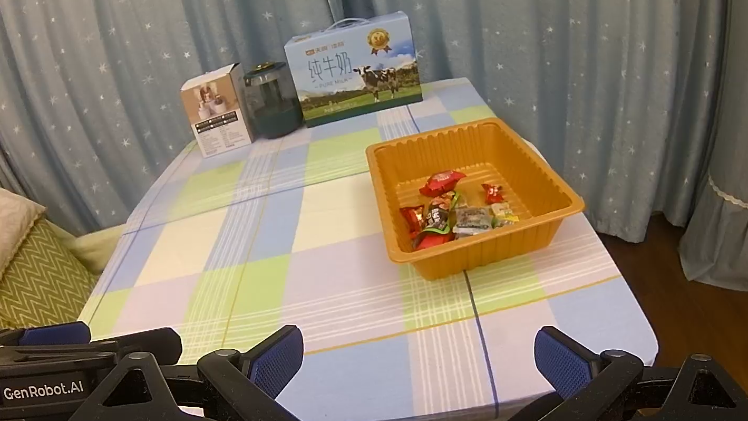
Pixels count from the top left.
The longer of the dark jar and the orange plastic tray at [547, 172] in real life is the orange plastic tray.
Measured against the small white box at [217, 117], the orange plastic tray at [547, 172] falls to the right in the image.
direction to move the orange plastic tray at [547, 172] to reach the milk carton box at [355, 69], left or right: left
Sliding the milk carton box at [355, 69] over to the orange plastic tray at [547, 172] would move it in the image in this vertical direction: down.
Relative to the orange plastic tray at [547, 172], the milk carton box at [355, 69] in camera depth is farther.
